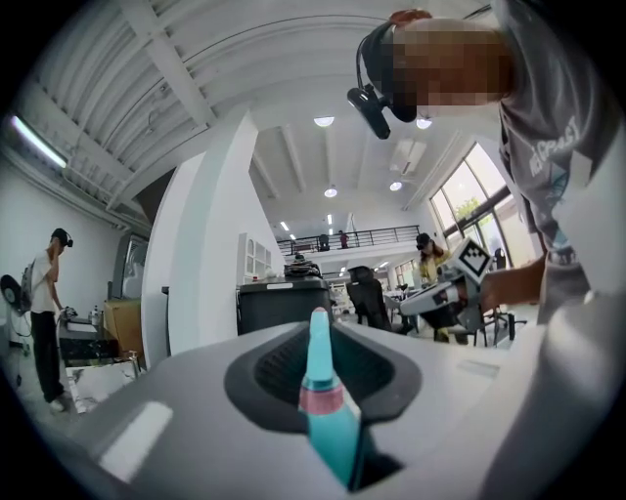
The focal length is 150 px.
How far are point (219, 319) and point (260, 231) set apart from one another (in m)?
2.736

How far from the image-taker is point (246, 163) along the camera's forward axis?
92.3 cm

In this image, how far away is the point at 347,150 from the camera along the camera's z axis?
5.108 metres

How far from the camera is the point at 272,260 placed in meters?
3.335

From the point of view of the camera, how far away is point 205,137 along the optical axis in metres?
1.022

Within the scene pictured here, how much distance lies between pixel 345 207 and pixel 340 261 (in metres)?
2.656

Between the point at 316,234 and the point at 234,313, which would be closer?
the point at 234,313

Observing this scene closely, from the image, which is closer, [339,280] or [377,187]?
[377,187]

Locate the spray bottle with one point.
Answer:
(328, 409)

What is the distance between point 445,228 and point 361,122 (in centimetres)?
546.0

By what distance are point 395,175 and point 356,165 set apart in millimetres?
1914

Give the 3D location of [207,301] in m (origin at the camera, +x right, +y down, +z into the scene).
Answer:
(-0.433, 0.211, 0.499)

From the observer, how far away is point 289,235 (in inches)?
293.25

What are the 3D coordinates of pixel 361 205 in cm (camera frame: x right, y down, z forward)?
(229.9, -218.4, 702.5)

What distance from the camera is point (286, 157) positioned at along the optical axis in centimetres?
553.3

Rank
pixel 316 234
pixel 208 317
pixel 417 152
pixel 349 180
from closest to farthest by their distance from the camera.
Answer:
pixel 208 317, pixel 417 152, pixel 349 180, pixel 316 234

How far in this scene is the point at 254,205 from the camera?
295.1 centimetres

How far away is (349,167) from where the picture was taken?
586.2 cm
